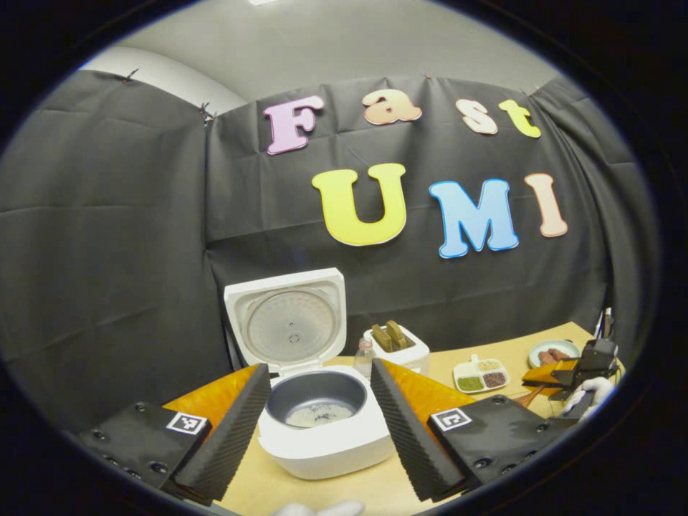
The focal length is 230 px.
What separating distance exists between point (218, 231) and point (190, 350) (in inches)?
23.78

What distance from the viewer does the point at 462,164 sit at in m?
0.770

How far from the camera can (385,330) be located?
2.329 feet

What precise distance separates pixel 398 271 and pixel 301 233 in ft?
1.340

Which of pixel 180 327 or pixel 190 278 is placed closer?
pixel 180 327

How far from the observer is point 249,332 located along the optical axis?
0.447 meters

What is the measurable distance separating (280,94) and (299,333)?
1310 millimetres

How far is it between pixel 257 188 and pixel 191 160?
40.9 cm

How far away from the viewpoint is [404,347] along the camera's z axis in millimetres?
568

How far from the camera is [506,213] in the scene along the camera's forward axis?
0.746 m

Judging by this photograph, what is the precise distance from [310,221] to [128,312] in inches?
30.52

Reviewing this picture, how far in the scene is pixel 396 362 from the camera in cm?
48.7

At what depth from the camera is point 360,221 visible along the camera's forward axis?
2.796 ft

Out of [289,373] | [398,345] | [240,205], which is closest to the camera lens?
[289,373]

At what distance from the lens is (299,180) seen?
0.874m

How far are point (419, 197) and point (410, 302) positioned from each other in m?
0.454

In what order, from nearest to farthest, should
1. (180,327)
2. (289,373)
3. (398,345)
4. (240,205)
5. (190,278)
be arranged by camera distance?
(289,373)
(398,345)
(180,327)
(190,278)
(240,205)

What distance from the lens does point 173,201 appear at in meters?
0.721

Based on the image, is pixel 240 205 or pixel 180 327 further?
pixel 240 205

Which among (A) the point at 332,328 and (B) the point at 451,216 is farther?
(B) the point at 451,216

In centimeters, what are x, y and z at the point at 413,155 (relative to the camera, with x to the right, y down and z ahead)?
(29.0, -45.9, 80.1)

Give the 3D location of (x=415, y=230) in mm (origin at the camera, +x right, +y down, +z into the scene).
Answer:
(267, -116, 816)

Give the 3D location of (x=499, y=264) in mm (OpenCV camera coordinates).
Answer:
(632, 24, 771)
